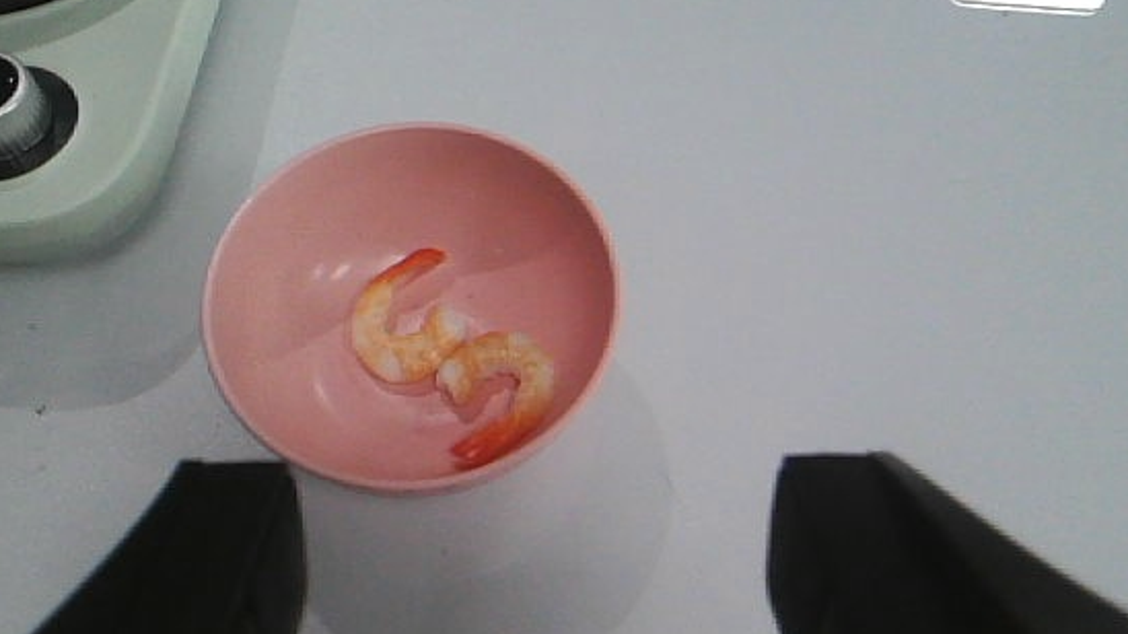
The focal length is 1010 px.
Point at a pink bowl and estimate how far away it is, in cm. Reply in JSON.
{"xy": [381, 194], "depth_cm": 37.3}
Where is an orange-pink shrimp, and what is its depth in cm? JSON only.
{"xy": [495, 353], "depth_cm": 36.7}
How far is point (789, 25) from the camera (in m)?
0.473
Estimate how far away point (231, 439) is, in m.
0.368
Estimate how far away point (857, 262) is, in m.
0.408
